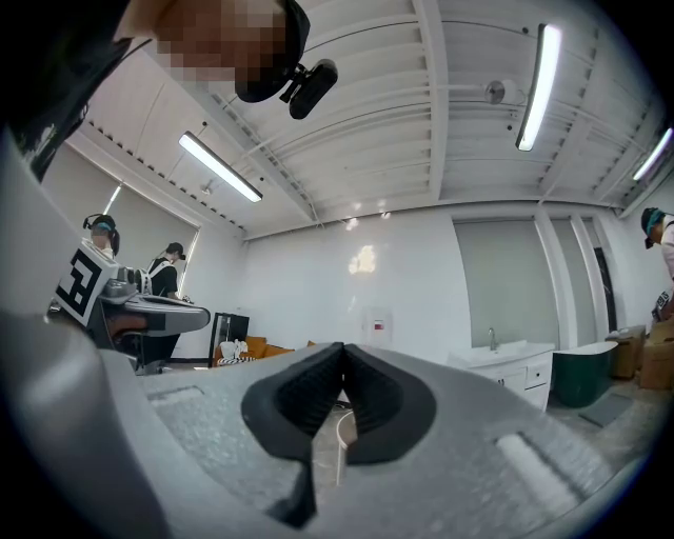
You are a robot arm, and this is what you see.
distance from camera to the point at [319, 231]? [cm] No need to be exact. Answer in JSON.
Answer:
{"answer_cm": 279}
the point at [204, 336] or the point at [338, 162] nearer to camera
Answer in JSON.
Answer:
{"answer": "point at [338, 162]"}
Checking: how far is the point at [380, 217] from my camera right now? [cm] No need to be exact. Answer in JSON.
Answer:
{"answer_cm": 244}
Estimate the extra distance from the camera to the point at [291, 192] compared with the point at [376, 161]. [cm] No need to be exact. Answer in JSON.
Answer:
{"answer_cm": 42}
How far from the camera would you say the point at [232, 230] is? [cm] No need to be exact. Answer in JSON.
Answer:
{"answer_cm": 315}
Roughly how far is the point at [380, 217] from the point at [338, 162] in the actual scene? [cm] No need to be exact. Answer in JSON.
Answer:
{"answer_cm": 106}
